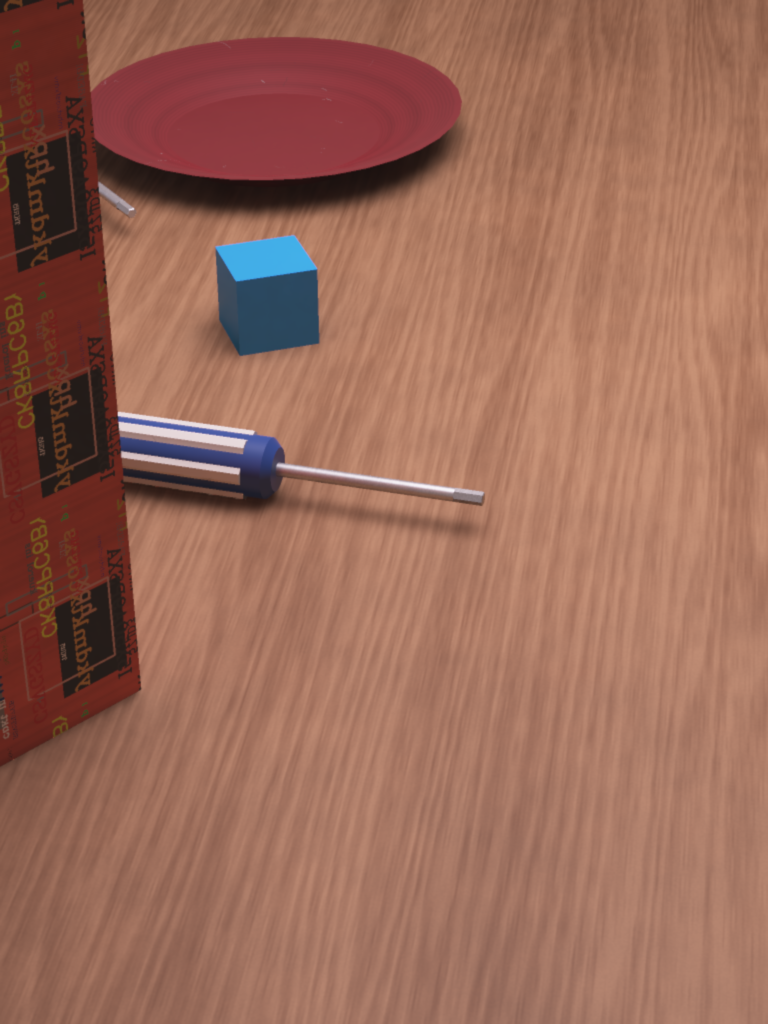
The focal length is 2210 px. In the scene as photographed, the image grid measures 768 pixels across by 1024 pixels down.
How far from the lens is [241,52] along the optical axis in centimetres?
108.0

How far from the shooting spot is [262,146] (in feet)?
3.314

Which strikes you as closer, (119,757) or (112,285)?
(119,757)

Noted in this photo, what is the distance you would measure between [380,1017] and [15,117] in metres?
0.242

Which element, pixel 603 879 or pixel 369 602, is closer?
pixel 603 879

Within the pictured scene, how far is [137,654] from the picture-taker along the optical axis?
0.659 meters

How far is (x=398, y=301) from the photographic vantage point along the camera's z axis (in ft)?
2.904

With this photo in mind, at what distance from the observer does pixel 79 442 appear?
23.96 inches

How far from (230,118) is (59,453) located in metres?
0.466

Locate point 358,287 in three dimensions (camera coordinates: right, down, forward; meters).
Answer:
(-0.010, -0.091, 0.896)

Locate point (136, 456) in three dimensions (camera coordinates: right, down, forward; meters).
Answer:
(-0.085, -0.019, 0.754)

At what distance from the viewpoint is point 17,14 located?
53.9 cm

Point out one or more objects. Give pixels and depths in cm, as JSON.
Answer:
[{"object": "plate", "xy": [273, 109], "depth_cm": 104.8}, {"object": "screwdriver", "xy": [238, 463], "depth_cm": 74.5}]

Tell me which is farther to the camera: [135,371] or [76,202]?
[135,371]

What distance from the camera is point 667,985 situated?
55.9cm

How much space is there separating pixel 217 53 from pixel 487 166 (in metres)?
0.165

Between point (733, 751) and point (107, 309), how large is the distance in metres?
0.219

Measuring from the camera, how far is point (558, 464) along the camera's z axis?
2.548 feet
